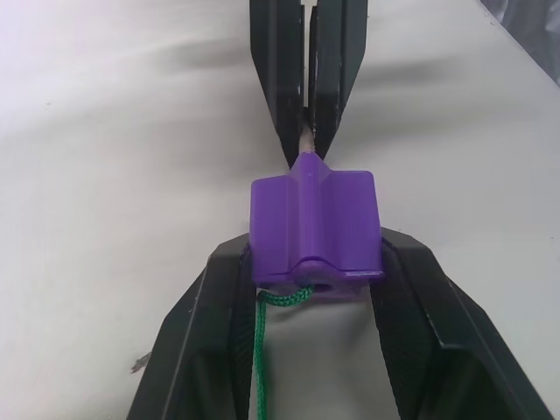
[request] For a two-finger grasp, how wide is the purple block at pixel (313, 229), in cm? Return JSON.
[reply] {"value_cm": 3}
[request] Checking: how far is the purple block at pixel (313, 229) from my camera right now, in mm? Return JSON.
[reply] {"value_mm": 76}
